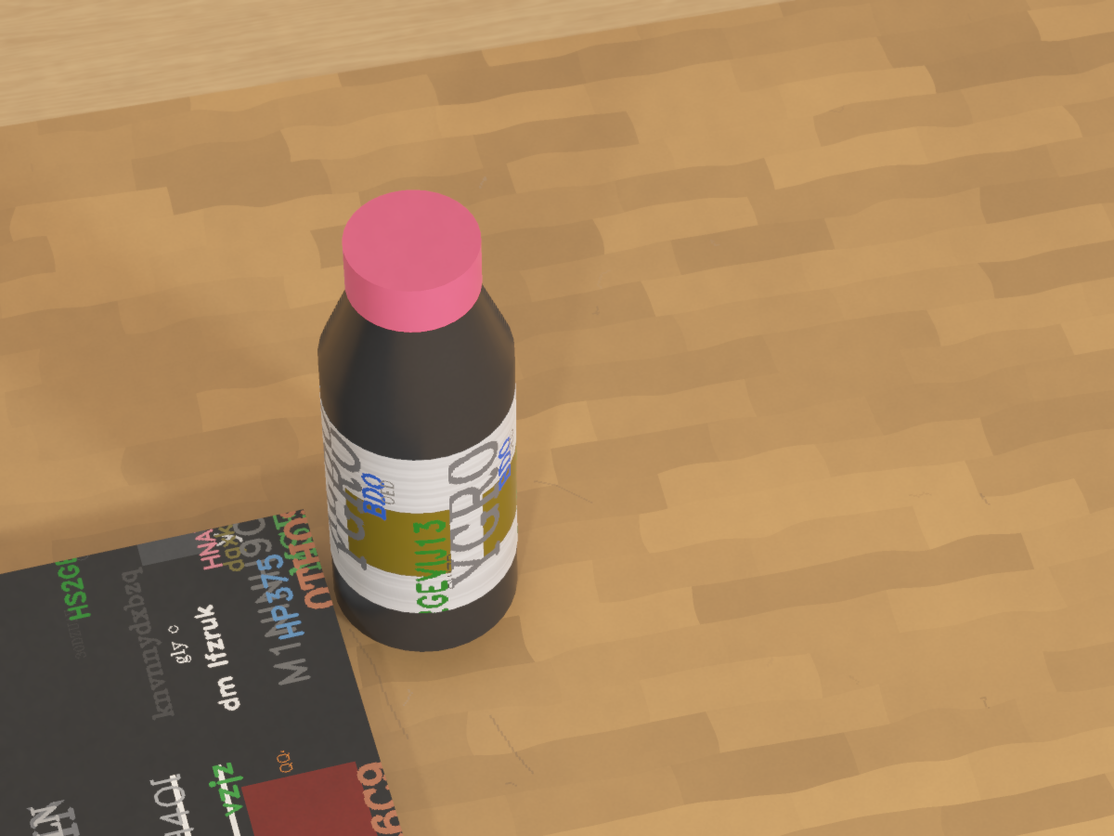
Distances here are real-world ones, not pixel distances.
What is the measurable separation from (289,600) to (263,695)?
0.028m

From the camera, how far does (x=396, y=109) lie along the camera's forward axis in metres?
1.022

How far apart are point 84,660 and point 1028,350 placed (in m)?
0.250

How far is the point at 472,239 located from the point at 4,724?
0.161 metres

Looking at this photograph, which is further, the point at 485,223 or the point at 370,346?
the point at 485,223

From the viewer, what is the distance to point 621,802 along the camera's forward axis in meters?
0.878

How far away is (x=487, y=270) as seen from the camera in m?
0.984

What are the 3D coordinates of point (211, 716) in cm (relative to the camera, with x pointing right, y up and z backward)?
(-7.9, -6.8, -88.1)

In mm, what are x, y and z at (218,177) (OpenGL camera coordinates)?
(-88, 63, -1006)

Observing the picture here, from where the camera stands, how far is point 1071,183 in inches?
39.55

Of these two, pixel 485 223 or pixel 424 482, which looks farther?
pixel 485 223

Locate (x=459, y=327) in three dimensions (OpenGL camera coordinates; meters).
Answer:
(-0.021, 0.020, -0.836)

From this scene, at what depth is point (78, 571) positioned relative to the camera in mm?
908

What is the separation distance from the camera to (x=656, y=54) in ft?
3.398

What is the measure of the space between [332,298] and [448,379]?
14.4 centimetres

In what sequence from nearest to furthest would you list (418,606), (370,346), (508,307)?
(370,346) < (418,606) < (508,307)

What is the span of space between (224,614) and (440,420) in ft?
0.292

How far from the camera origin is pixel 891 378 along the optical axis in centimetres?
96.1

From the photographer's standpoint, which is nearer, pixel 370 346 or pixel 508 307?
pixel 370 346

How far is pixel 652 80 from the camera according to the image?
1029 millimetres

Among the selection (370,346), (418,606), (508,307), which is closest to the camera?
(370,346)

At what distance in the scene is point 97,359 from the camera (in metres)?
0.965

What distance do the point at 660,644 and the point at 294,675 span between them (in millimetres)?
87
